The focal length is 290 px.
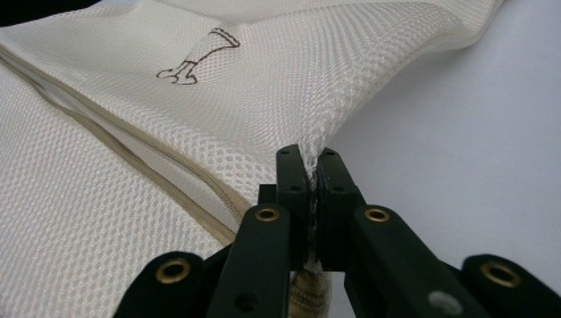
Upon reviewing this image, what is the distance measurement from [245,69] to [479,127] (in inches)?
6.67

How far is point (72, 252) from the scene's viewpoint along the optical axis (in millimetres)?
133

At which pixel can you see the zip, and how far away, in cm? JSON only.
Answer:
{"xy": [119, 153], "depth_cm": 17.0}

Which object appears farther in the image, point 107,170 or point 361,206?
point 107,170

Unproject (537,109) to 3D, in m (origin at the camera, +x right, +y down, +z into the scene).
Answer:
(0.166, -0.032, 0.184)

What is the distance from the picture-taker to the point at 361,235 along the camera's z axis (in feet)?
0.211

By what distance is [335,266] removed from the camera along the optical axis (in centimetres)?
7.9

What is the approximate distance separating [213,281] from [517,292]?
5.8 centimetres

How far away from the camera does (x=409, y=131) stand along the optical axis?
0.628ft

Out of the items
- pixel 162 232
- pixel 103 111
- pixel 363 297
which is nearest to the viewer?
pixel 363 297

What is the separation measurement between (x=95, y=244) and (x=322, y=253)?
0.357ft

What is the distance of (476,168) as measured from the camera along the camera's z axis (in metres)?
0.166

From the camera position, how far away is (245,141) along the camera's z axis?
0.588 ft

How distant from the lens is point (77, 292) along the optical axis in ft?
0.378

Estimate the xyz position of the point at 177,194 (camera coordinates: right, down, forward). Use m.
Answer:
(-0.050, 0.017, 0.139)

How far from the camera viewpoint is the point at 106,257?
0.123m

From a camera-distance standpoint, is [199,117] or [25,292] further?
[199,117]

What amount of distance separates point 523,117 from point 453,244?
10.5 cm
